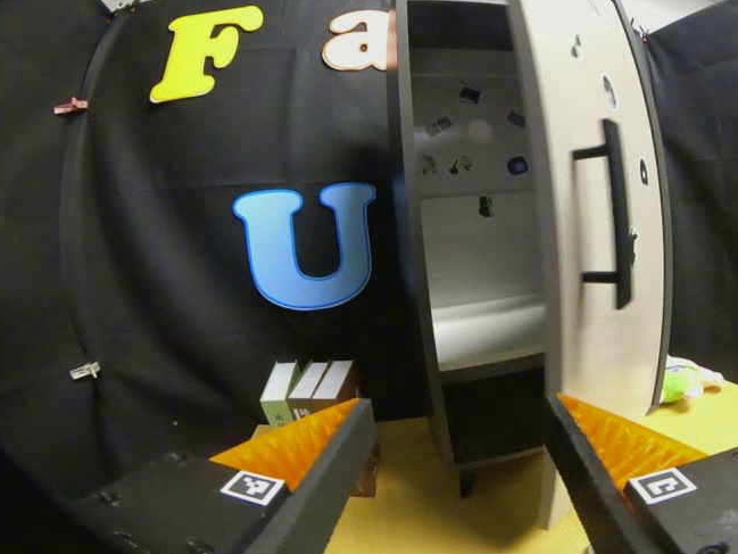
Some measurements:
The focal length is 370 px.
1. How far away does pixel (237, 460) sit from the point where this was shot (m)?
0.105 m
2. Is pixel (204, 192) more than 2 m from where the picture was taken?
no
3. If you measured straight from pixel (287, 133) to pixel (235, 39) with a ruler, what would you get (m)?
0.356 m
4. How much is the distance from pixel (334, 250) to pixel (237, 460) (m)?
0.715 m
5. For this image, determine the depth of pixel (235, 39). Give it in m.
0.708 m
